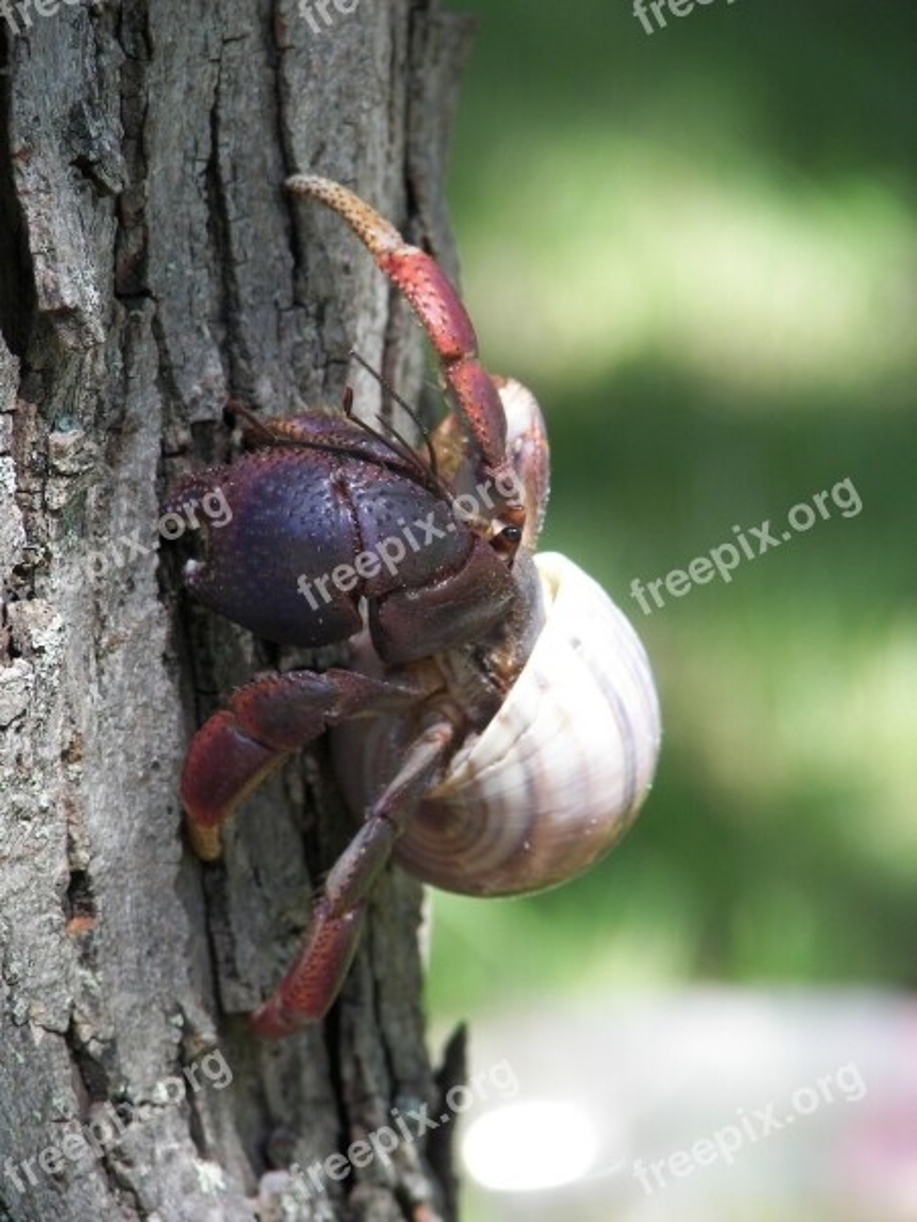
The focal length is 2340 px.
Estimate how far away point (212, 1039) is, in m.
0.236
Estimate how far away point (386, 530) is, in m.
0.224
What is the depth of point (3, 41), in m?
0.203
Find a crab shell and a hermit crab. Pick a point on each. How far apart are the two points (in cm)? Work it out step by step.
Crab shell: pixel (549, 756), depth ≈ 23.4 cm
Hermit crab: pixel (428, 640), depth ≈ 22.9 cm
Difference across the image ≈ 1.7 cm
Depth difference = 23.4 - 22.9 = 0.5 cm
Straight-line distance = √(difference across the image² + depth difference²) = √(1.7² + 0.5²) = 1.8 cm
